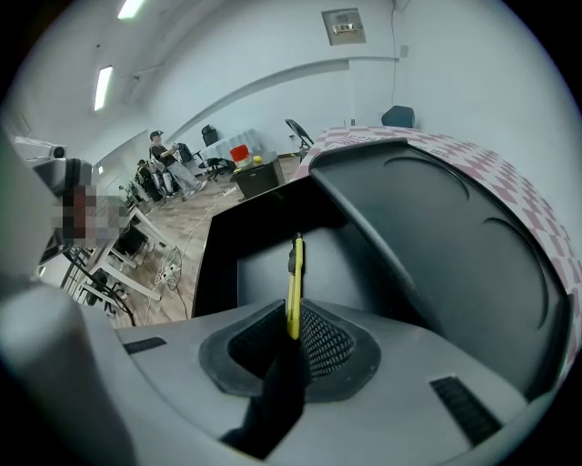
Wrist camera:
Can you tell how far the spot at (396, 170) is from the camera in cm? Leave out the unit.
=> 10
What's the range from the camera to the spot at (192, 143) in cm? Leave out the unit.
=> 269
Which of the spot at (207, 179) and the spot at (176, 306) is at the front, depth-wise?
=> spot at (176, 306)
